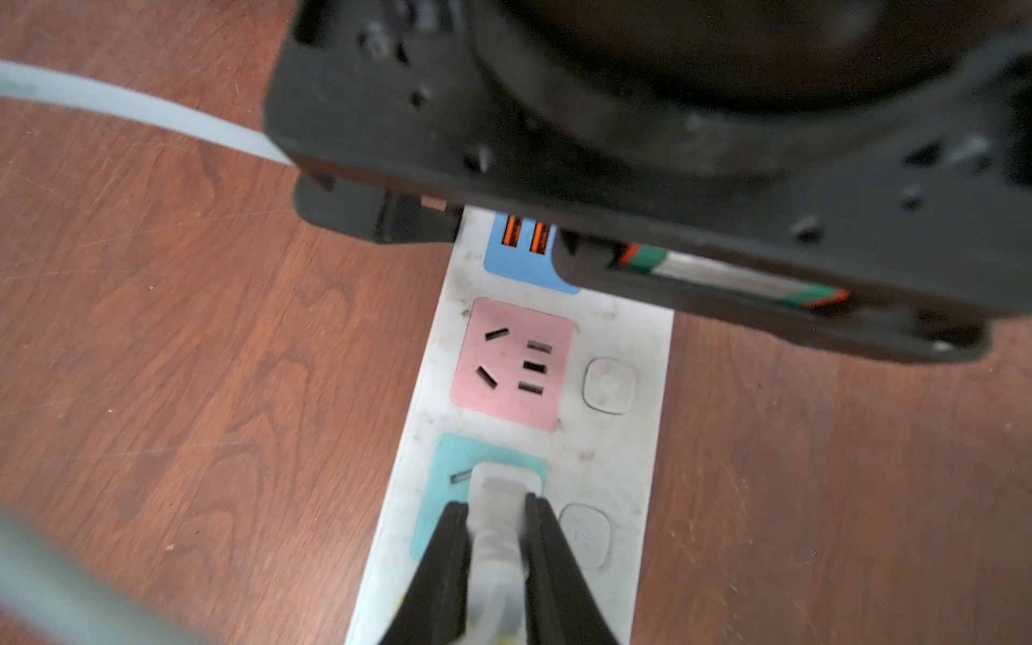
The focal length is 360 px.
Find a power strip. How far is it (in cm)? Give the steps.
Location: (593, 455)
Opposite edges: (405, 424), (650, 490)
Span in pixels = sqrt((650 - 405)^2 + (490 - 424)^2) = 254 px
True span: about 7.9 cm
Depth = focal length * true span / span in pixels = 360 * 7.9 / 254 = 11.2 cm
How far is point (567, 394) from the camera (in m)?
0.116
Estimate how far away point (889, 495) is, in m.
0.137
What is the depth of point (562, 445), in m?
0.113
